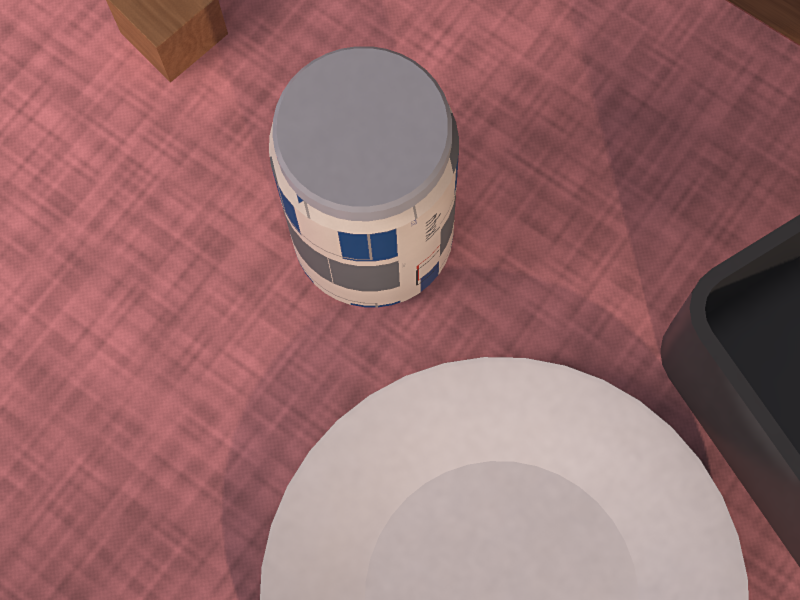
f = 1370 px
Prompt: What's the front-to-back distance from the jar at (367, 174) to point (712, 429), relative to the camera? A rough figure will do.
Response: about 0.10 m

Prompt: camera to point (448, 531) distance pls
A rough figure will do.
Response: about 0.68 m

Prompt: Can you estimate how far point (309, 504) is from the jar at (367, 174)? A rough figure will do.
Response: about 0.18 m

Prompt: Tell me the distance between the camera and point (749, 96). A rough figure will do.
Response: about 0.75 m

Prompt: Please verify whether the lens is less than 0.3 m from point (309, 504). Write 1 for yes and 0 for no.
Response: 0

Prompt: Is point (632, 458) out past 0.3 m from the camera? Write 1 for yes and 0 for no.
Response: 1

Prompt: Estimate depth: point (685, 151). A rough figure will do.
Response: about 0.74 m

